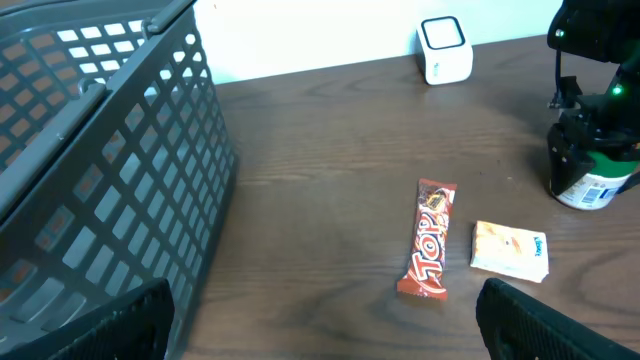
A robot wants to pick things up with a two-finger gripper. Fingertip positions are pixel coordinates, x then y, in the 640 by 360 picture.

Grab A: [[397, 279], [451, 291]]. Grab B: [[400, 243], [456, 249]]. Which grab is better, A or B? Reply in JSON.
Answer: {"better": "B", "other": "slips"}

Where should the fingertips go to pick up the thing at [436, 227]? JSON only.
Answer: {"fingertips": [[406, 229], [454, 237]]}

